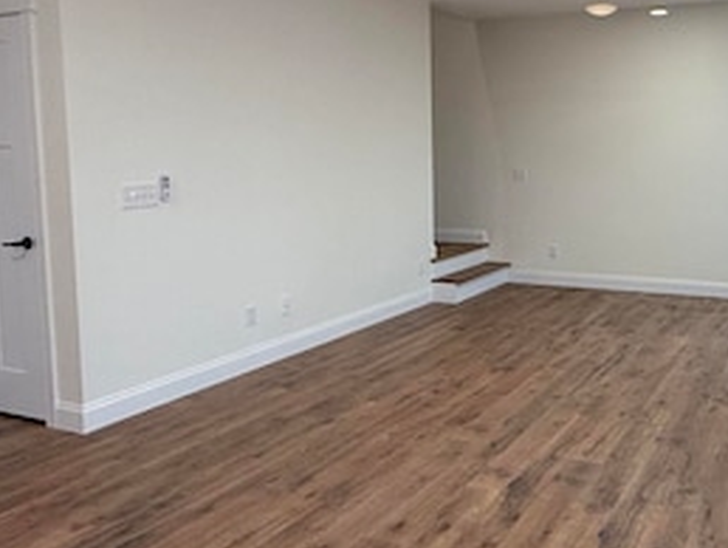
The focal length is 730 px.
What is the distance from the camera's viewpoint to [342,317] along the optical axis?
578 cm

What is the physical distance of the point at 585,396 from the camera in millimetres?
4078

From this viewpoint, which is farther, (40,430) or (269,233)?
(269,233)

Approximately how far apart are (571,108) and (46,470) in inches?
210

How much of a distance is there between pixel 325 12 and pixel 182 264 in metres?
2.05

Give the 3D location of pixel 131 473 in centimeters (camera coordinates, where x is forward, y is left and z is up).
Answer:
(365, 93, -85)

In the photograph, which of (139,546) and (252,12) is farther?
(252,12)

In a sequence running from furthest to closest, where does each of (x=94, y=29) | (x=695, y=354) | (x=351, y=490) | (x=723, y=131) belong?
(x=723, y=131), (x=695, y=354), (x=94, y=29), (x=351, y=490)

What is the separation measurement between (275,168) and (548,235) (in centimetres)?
342

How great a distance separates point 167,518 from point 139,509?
0.16m

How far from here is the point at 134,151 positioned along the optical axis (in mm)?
4234

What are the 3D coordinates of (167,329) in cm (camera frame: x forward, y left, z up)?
(453, 100, -28)

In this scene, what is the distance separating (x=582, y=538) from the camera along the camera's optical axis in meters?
2.63

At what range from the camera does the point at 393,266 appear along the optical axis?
6313mm

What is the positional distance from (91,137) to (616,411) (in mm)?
3028

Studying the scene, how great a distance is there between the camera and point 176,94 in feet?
14.4

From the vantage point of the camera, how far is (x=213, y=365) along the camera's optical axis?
479 centimetres

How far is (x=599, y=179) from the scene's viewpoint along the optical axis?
6.93m

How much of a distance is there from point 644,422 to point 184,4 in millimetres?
3403

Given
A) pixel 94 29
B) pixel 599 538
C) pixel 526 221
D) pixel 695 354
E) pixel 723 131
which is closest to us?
pixel 599 538

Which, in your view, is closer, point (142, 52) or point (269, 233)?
point (142, 52)

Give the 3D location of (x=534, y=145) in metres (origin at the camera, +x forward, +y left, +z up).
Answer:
(7.30, -1.81, 1.34)

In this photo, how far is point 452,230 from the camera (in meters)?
8.10
